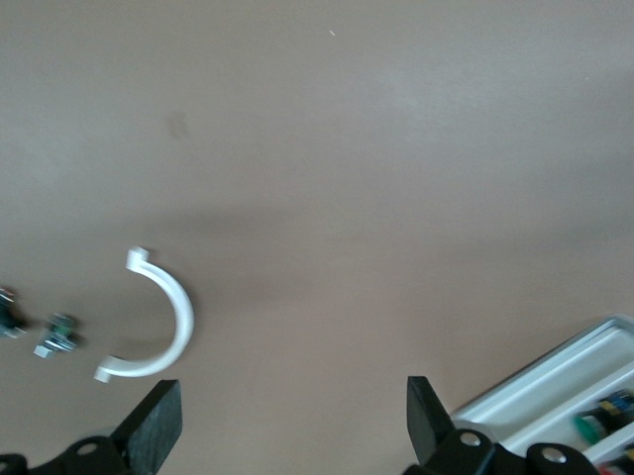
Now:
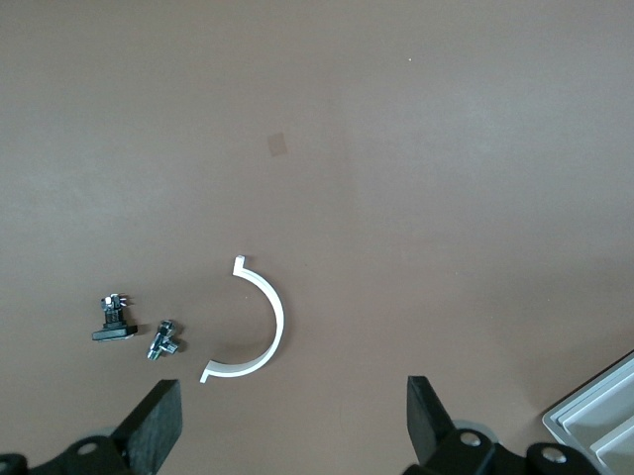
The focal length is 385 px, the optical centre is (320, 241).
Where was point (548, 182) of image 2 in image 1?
[477, 179]
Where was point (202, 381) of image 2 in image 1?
[102, 380]
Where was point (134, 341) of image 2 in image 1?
[24, 339]
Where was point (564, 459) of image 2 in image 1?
on the gripper
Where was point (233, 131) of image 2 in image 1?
[126, 106]
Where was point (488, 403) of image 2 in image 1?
[404, 401]
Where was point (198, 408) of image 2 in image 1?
[101, 405]
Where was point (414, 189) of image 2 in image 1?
[333, 181]
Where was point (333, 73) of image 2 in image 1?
[242, 44]
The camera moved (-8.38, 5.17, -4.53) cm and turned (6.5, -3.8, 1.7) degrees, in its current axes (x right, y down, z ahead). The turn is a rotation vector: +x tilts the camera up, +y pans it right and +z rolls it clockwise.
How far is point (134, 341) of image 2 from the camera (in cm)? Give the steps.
In image 1: (24, 339)
Lens distortion: small
Without the rotation = (24, 339) rotated by (-6.5, 3.8, -1.7) degrees = (57, 390)
Parallax in x = 57 - 134 = -77 px
Pixels from centre = 57 - 320 = -263 px
Depth = (focal length * move right - pixels from centre * move ahead) / parallax = (385 * (-8.38) - (-263) * (-4.53)) / (-77) = (-3226.3 - 1191.39) / (-77) = -4417.69 / (-77) = 57.4 cm
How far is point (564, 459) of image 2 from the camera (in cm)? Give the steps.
In image 1: it moves with the camera, so can't triangulate
Depth by eye ~ 9.2 cm
